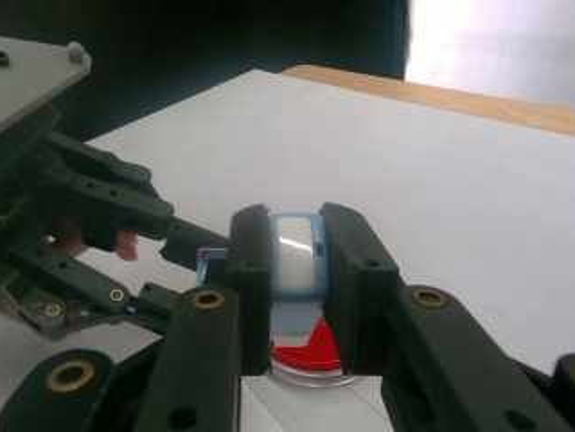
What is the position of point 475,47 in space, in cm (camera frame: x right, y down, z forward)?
(72.4, -65.0, 155.5)

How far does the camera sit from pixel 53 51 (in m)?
0.131

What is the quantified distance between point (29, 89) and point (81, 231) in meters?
0.088

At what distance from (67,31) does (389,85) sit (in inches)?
34.19

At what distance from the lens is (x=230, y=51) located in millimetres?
1273

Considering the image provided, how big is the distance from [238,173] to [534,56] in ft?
5.023

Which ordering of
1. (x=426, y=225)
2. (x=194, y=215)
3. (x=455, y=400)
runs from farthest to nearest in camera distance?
(x=194, y=215), (x=426, y=225), (x=455, y=400)

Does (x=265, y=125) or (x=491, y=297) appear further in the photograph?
(x=265, y=125)

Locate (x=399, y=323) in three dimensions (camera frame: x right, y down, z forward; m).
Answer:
(0.020, 0.019, 0.070)

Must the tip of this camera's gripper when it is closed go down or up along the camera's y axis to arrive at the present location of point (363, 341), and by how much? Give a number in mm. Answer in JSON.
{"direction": "down", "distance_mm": 18}

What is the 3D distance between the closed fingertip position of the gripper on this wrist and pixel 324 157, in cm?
26.6

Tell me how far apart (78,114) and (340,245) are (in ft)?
3.895

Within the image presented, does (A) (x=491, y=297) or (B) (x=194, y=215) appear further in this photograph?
(B) (x=194, y=215)

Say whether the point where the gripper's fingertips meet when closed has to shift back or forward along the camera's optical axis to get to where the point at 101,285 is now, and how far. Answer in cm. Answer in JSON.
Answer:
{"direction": "forward", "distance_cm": 3.1}

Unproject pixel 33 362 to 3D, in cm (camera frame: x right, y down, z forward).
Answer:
(-15.3, 8.9, 22.4)

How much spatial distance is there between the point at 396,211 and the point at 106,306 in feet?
0.705

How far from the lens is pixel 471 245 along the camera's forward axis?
0.847 ft

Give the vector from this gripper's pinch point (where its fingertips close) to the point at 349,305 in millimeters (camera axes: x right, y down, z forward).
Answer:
(11, 11, -36)

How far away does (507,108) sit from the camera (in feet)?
1.451

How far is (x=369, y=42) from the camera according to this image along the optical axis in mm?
1579

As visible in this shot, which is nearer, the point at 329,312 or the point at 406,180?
the point at 329,312

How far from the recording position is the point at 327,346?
0.196m

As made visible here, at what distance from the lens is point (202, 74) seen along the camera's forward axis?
4.108 ft

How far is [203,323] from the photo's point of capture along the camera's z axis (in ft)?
0.205

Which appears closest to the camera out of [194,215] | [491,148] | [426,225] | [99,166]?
[99,166]

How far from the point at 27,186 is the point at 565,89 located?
175.4 centimetres

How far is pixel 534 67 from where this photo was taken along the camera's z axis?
1475 mm
